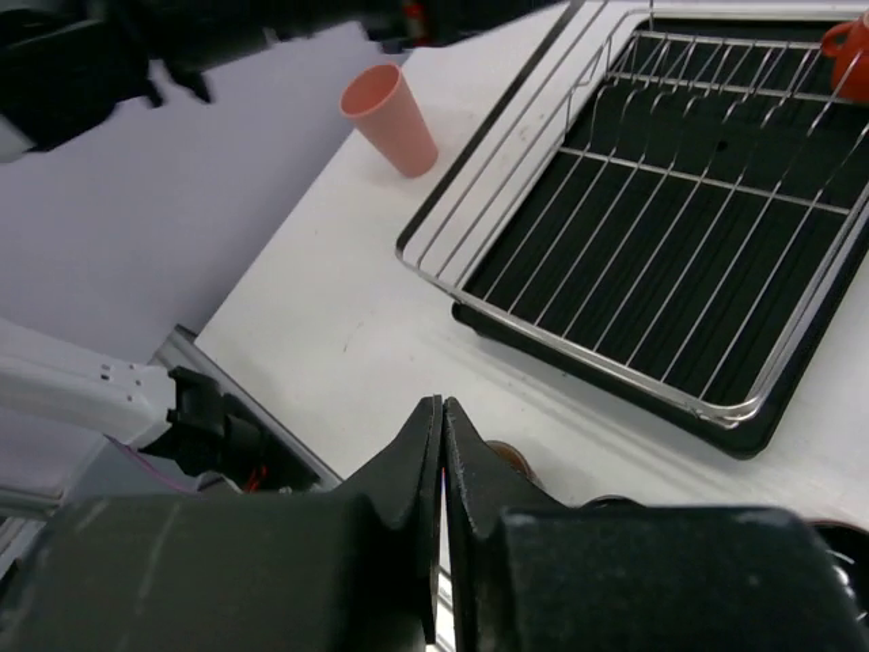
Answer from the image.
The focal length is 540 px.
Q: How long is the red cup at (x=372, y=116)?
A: 138 mm
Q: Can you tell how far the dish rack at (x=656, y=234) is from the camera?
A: 490 mm
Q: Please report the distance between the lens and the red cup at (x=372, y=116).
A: 617 mm
